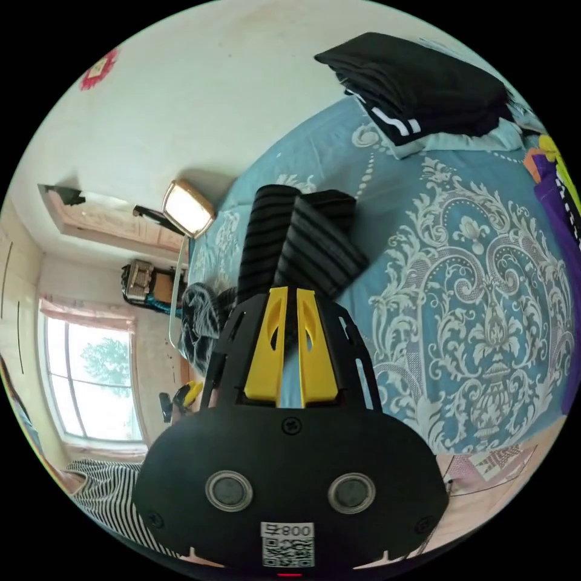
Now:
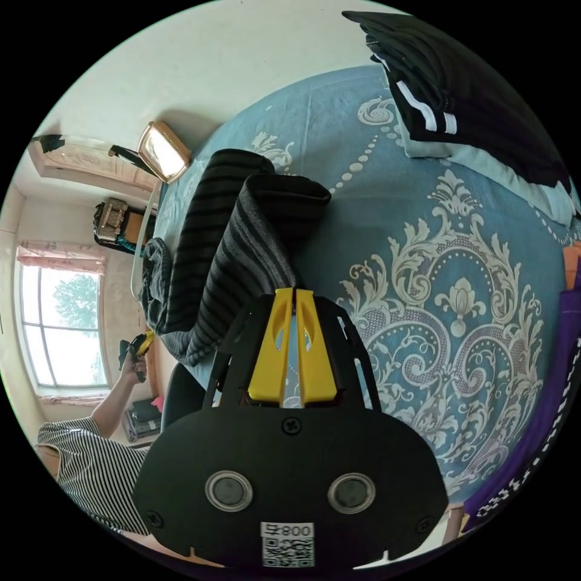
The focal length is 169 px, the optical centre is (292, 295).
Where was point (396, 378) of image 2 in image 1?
[455, 304]
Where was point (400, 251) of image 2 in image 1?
[417, 217]
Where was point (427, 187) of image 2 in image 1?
[417, 173]
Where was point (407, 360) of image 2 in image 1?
[456, 285]
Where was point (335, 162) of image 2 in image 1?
[350, 179]
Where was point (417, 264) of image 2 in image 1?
[431, 220]
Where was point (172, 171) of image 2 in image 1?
[198, 226]
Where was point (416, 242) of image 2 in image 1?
[425, 207]
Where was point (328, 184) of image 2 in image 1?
[352, 194]
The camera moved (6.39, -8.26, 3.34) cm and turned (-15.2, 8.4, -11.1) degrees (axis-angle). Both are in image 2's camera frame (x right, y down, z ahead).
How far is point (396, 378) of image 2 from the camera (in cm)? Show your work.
Match in image 1: (455, 304)
Lens distortion: too large to triangulate
Estimated depth: about 14.3 cm
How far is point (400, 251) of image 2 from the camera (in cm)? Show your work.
Match in image 1: (417, 217)
Lens distortion: too large to triangulate
Estimated depth: about 15.1 cm
